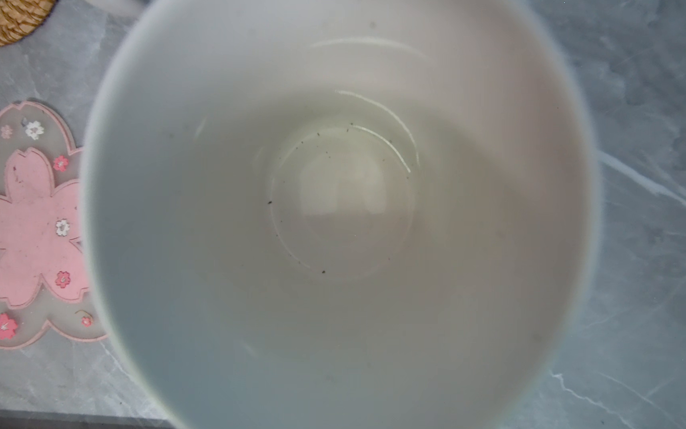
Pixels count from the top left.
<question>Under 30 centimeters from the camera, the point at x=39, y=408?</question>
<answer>Yes</answer>
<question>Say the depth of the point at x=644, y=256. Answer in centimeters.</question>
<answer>Roughly 15.9 centimeters</answer>
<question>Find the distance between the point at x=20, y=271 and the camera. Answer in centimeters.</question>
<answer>Roughly 16.8 centimeters</answer>
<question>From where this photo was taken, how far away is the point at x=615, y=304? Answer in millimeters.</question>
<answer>Roughly 160 millimeters</answer>
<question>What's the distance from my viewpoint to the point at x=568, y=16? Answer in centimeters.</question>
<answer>Roughly 15.5 centimeters</answer>
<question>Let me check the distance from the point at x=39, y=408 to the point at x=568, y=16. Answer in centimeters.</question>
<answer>Roughly 40.2 centimeters</answer>
